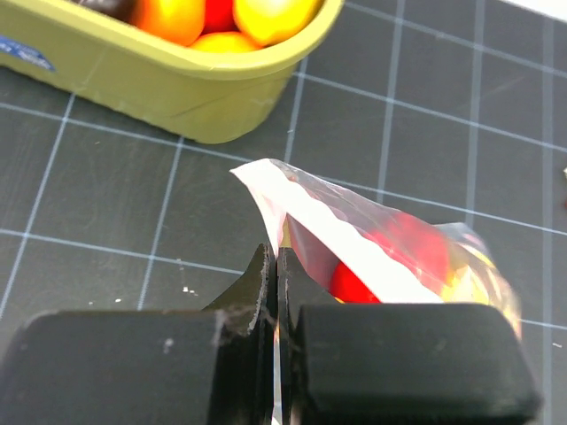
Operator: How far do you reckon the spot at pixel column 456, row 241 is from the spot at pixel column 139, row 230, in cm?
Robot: 31.8 centimeters
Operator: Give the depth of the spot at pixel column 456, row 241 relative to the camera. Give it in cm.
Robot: 36.8 centimeters
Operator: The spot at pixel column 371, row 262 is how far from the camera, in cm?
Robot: 12.8 centimeters
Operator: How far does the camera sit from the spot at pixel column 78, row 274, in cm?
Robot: 29.2 centimeters
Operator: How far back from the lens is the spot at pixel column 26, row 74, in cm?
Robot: 31.2 centimeters
